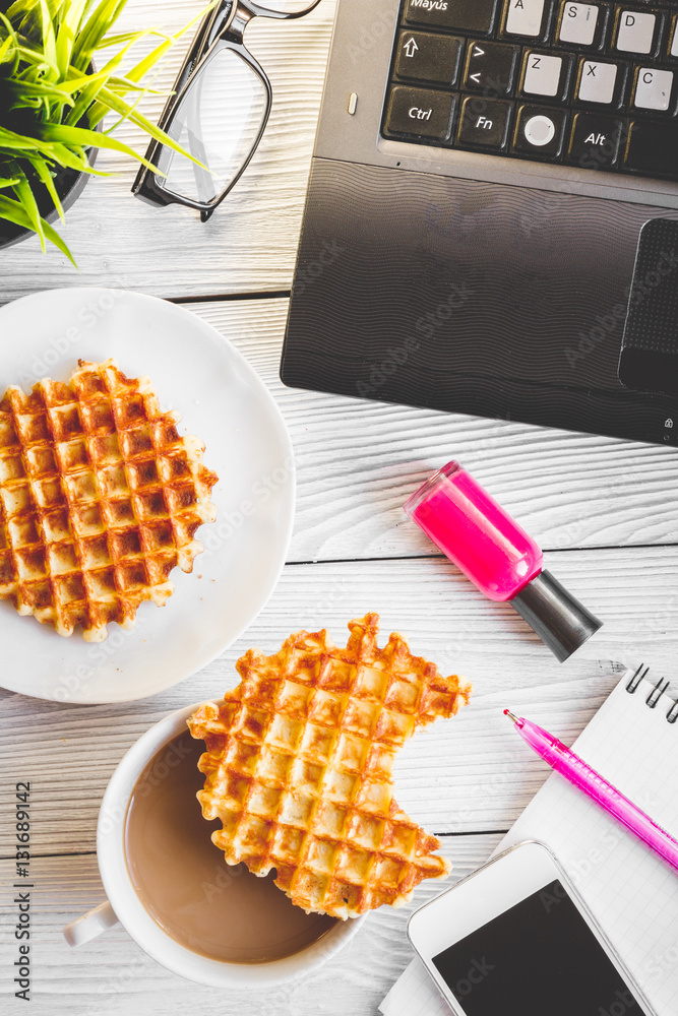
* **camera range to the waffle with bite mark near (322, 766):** 37.9 cm
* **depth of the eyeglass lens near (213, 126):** 40.1 cm
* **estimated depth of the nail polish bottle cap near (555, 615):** 40.6 cm
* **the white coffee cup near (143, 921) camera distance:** 37.2 cm
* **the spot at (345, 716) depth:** 37.9 cm
